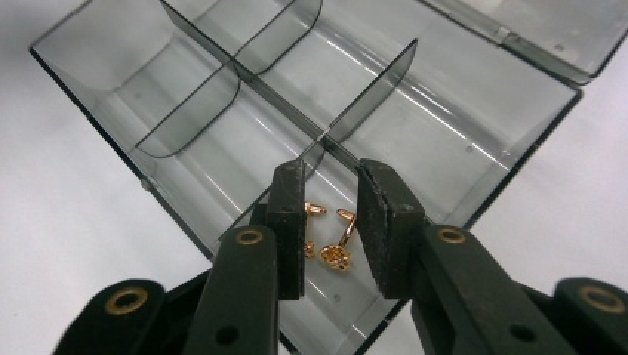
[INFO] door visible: False.
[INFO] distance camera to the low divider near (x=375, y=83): 135 millimetres.
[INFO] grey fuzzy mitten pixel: Can't see any grey fuzzy mitten.
